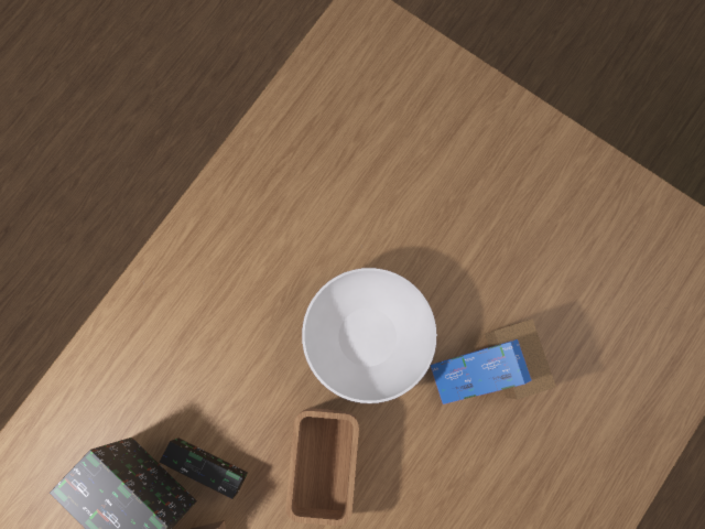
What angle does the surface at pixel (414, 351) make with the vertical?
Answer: ~42°.
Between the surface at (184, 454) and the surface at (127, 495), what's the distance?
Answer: ~0.145 m.
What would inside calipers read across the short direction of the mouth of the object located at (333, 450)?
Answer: ~0.084 m.
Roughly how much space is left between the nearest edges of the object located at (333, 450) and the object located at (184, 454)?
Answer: ~0.073 m.
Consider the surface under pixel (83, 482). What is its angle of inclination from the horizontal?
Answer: ~0°.
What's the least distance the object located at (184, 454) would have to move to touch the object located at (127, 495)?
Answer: ~0.017 m.
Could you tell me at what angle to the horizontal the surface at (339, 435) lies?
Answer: ~0°.
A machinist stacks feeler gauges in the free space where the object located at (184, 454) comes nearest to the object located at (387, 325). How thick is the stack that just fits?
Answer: ~0.193 m.
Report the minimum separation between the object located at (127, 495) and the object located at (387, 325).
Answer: ~0.282 m.
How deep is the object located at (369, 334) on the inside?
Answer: ~0.077 m.
